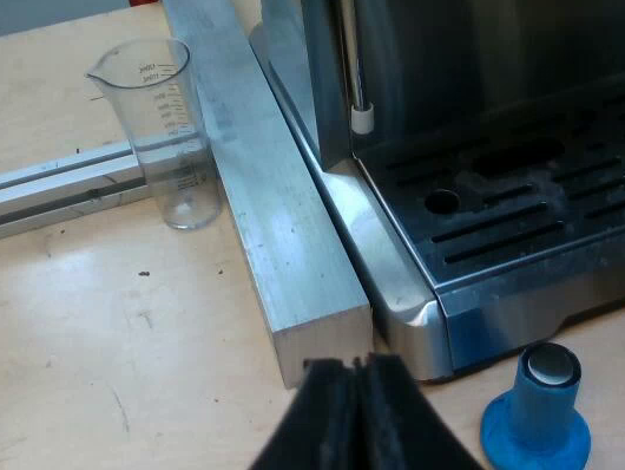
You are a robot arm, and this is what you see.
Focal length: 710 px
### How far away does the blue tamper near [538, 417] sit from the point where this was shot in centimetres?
30.0 centimeters

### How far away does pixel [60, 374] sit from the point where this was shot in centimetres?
40.5 centimeters

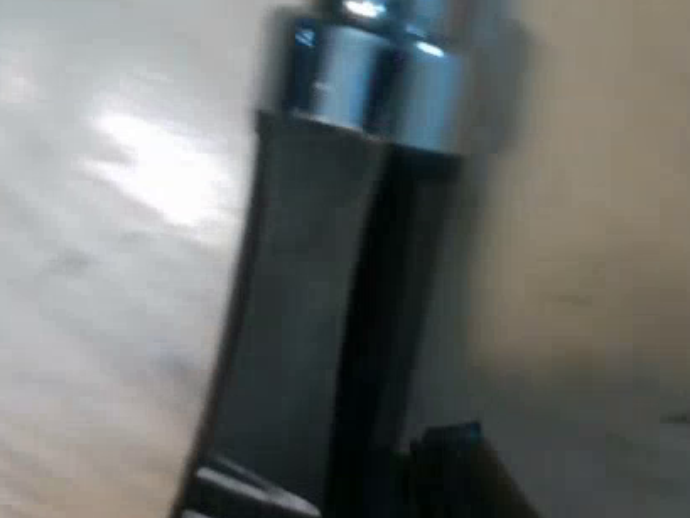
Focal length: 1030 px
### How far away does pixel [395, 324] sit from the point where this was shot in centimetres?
11.5 centimeters

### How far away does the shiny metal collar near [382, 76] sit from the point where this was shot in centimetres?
10.7 centimeters

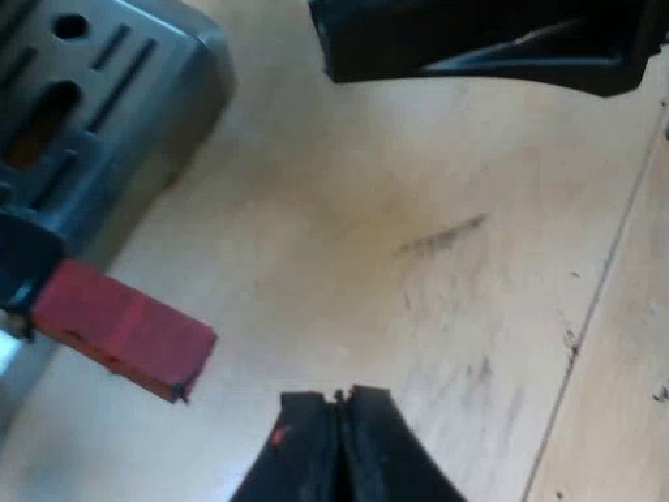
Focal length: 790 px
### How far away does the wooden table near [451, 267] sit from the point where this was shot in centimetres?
45.4 centimeters

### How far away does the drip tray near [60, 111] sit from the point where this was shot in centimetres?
39.1 centimeters

